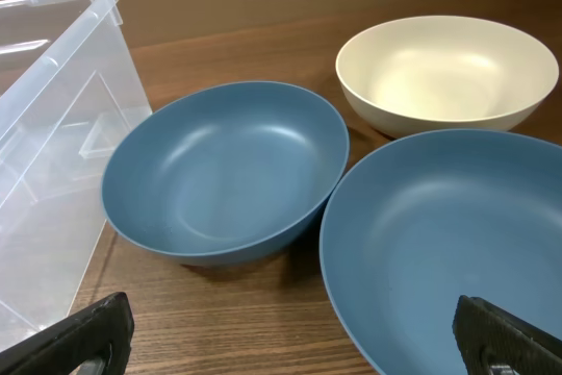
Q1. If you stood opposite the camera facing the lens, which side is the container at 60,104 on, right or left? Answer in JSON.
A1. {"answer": "right"}

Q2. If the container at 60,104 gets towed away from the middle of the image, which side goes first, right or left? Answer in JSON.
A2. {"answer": "left"}

